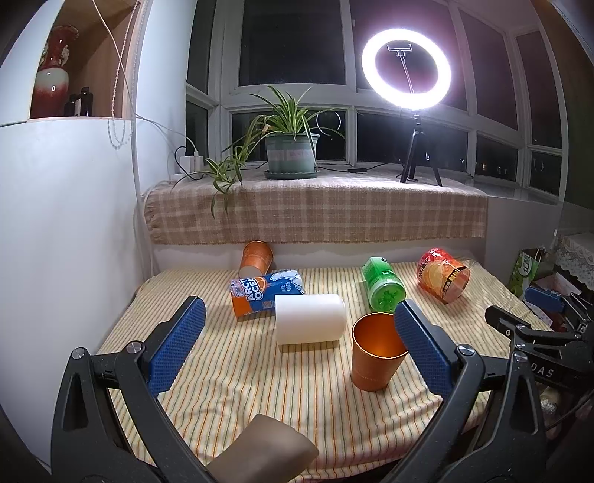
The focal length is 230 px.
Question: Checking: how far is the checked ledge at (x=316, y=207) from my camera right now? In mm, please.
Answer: 489

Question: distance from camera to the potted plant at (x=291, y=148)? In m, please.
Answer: 0.533

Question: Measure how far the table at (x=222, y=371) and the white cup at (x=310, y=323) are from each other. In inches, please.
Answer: 5.4

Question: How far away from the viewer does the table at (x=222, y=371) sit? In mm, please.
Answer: 255

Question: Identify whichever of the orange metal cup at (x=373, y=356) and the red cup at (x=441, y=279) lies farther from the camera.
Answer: red cup

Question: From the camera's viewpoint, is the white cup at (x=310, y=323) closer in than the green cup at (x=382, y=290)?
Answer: Yes.

